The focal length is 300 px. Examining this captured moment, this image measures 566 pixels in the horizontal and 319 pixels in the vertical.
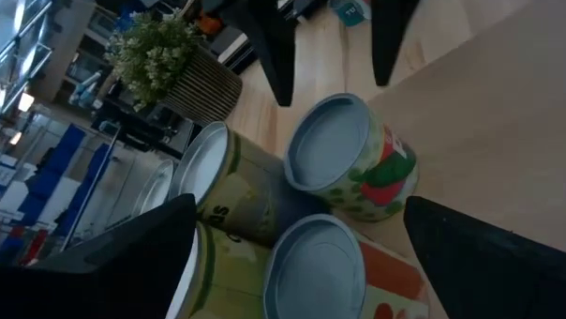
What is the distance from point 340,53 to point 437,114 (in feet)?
0.776

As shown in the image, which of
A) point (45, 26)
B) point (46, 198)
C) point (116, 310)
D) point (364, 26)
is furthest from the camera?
point (45, 26)

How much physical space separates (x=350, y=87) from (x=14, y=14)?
14.585 feet

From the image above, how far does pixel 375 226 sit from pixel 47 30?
4426 mm

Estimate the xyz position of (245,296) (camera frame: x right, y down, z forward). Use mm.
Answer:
(-20, 72, 158)

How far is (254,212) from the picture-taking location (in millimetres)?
191

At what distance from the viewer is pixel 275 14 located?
0.233m

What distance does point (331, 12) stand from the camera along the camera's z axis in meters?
0.487

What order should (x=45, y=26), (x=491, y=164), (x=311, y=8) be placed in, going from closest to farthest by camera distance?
(x=491, y=164) → (x=311, y=8) → (x=45, y=26)

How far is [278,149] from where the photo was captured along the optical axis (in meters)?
0.414

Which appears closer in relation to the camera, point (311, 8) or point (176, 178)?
point (176, 178)

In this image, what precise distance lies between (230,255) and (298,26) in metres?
0.500

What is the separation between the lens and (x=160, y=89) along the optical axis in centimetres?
55.4

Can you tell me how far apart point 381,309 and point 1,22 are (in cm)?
465.2

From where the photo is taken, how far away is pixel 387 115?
0.236 meters

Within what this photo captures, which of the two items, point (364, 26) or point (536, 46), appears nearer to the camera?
point (536, 46)

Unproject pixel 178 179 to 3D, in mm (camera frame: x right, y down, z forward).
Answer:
(-76, 15, 219)

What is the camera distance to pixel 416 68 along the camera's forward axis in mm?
297

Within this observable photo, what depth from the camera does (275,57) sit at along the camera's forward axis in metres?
0.224

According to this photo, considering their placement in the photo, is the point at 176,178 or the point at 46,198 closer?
the point at 176,178

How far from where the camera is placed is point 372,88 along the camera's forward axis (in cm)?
33.1

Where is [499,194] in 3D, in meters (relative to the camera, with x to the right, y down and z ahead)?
(0.112, 0.018, 0.156)

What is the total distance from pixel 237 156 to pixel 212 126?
0.043m
